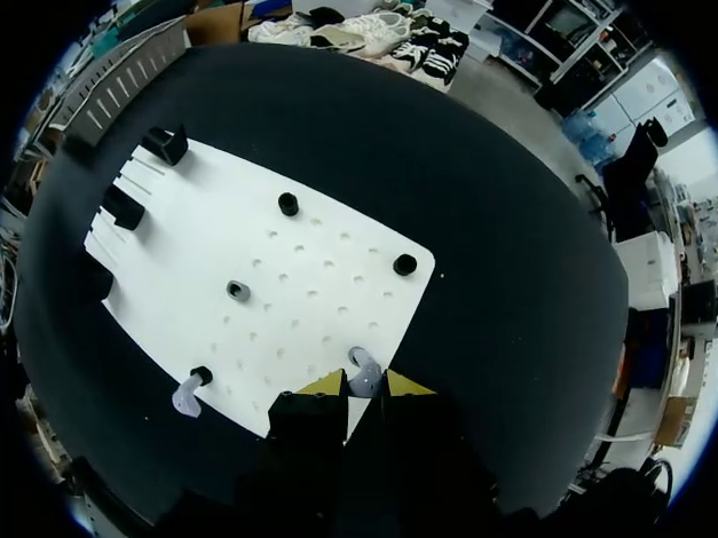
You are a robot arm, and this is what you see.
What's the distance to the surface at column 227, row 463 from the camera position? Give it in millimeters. 115
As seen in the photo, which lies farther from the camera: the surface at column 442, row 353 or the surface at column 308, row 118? surface at column 308, row 118
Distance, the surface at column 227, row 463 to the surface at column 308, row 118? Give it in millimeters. 283
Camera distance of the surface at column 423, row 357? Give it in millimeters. 149
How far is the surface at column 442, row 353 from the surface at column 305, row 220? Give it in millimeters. 127
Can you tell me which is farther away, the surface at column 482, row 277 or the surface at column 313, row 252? surface at column 482, row 277
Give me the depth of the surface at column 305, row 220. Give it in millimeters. 148
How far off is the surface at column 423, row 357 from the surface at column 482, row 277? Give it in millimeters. 76
